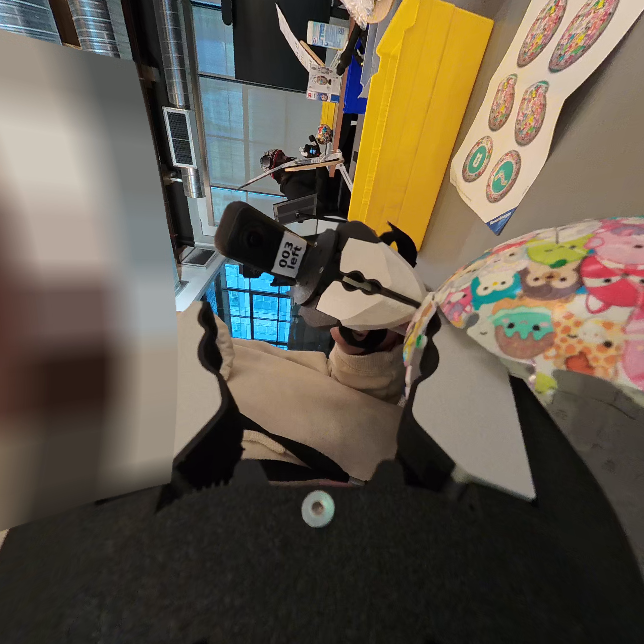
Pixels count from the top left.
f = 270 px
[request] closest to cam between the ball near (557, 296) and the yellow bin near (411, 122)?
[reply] The ball
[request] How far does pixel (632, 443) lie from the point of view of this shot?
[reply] Approximately 14.2 cm
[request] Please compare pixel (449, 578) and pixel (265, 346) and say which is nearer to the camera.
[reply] Pixel (449, 578)
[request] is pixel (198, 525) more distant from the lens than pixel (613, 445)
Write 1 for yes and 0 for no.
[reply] 0
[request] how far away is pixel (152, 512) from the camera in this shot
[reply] Approximately 5.2 cm
